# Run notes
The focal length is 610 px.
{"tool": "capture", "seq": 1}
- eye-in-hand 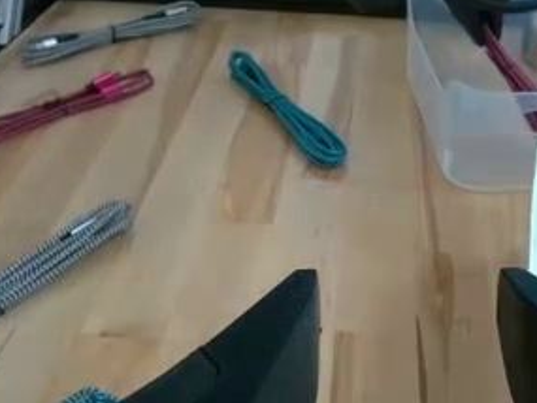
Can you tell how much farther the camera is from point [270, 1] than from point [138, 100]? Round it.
Approximately 13 centimeters.
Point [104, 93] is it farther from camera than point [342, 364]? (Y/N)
Y.
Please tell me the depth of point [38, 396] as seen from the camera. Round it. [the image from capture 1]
Approximately 31 centimeters.
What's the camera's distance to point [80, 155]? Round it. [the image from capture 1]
Approximately 46 centimeters.
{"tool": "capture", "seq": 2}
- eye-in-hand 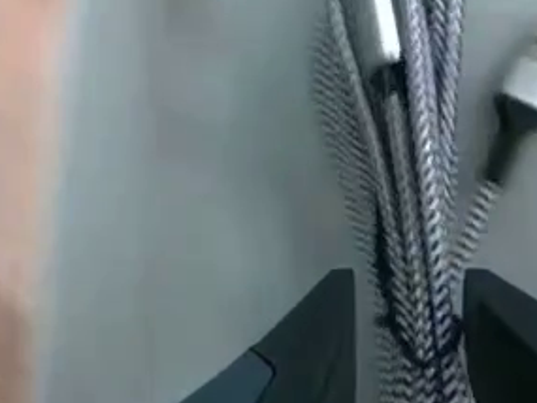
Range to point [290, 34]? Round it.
Approximately 15 centimeters.
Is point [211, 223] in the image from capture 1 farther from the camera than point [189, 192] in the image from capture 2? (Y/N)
Y.
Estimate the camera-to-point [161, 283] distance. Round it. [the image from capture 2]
Approximately 14 centimeters.
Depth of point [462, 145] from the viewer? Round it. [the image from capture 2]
Approximately 14 centimeters.
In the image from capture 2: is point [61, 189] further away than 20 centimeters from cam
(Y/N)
N.
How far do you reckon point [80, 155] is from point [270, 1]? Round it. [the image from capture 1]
Approximately 29 centimeters.
